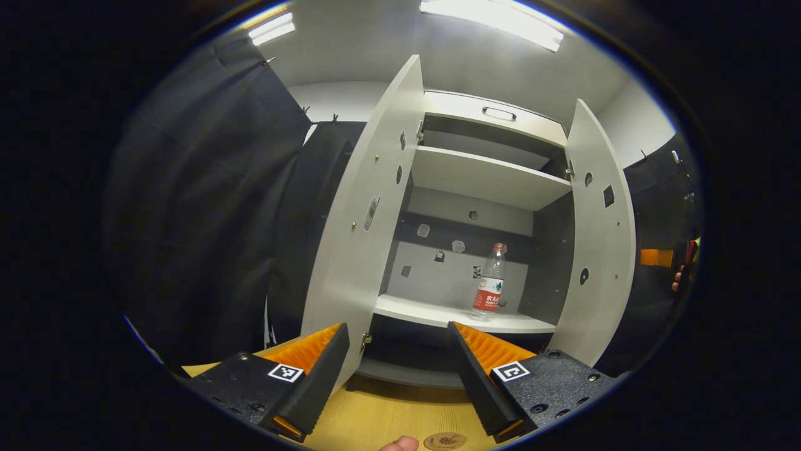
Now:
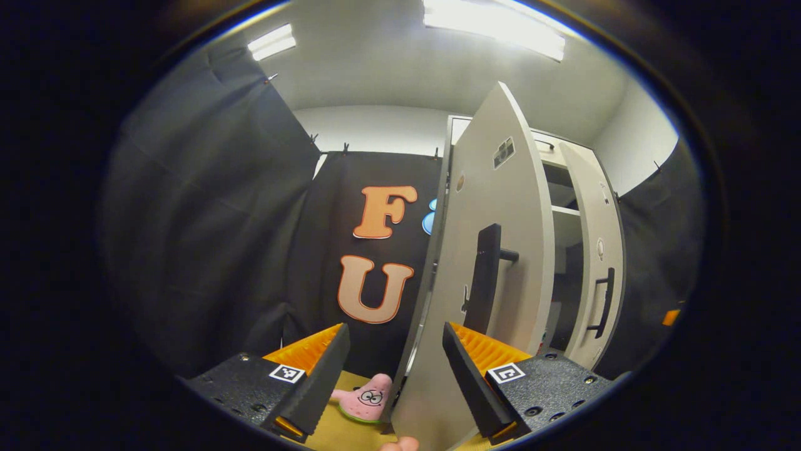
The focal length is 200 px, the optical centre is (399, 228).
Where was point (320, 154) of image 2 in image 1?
[310, 124]
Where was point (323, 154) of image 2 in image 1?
[313, 124]
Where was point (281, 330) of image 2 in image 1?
[267, 285]
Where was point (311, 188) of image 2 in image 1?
[301, 153]
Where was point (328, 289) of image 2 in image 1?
[311, 244]
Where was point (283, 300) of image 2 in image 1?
[270, 256]
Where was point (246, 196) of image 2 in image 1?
[242, 161]
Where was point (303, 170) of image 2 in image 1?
[295, 137]
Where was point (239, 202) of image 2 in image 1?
[237, 165]
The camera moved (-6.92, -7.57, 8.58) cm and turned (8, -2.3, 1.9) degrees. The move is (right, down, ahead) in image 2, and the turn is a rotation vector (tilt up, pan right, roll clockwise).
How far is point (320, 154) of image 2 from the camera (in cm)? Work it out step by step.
Match in image 1: (310, 124)
Lens distortion: too large to triangulate
Depth ≈ 106.9 cm
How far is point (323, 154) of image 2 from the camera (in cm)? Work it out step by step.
Match in image 1: (313, 124)
Lens distortion: too large to triangulate
Depth ≈ 108.3 cm
